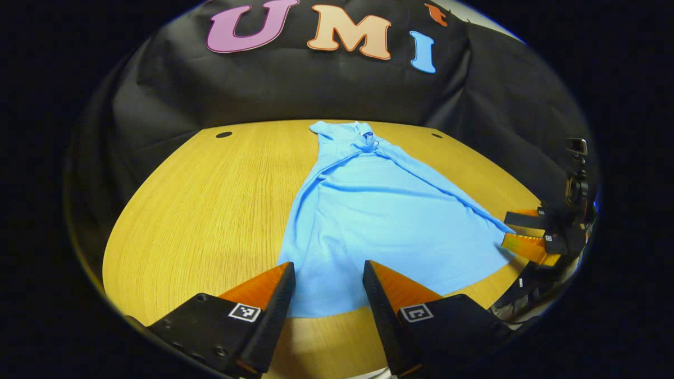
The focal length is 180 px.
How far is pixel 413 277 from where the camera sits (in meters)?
0.14

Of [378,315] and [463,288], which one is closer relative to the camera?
[378,315]

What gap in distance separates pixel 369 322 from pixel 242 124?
0.70 meters

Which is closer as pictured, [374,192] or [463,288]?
[463,288]

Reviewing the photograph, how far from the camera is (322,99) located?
583 mm

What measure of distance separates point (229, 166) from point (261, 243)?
8.55 inches

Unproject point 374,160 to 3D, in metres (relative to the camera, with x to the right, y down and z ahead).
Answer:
(0.073, -0.064, 0.340)

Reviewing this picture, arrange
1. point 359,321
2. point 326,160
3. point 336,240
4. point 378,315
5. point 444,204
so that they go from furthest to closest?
point 326,160, point 444,204, point 336,240, point 359,321, point 378,315

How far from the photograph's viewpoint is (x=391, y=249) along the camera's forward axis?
0.17 metres

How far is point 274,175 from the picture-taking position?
28.5 centimetres

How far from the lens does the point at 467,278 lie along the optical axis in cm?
13.6

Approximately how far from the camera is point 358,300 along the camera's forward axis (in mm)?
125

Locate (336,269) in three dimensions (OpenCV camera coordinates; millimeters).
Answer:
(0, 82, 148)

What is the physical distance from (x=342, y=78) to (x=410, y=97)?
0.33 metres

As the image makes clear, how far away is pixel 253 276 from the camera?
0.13 meters

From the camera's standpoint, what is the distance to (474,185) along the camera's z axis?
1.035 feet

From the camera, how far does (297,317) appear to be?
0.352 feet

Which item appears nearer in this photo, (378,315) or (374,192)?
(378,315)

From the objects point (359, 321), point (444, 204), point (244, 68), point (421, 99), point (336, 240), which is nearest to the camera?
point (359, 321)

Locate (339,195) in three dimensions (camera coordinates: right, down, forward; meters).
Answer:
(0.003, 0.010, 0.243)

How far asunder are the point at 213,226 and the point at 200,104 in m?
0.57

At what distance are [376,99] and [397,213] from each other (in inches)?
24.40

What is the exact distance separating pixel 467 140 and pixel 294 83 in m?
0.96
